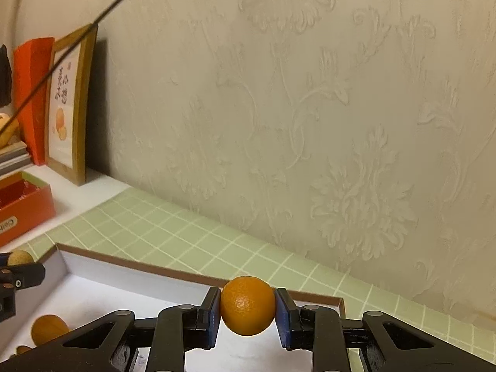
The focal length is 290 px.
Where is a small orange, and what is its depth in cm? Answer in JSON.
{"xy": [248, 310], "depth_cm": 12.7}
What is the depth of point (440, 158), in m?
0.257
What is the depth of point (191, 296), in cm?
28.7
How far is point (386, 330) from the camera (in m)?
0.081
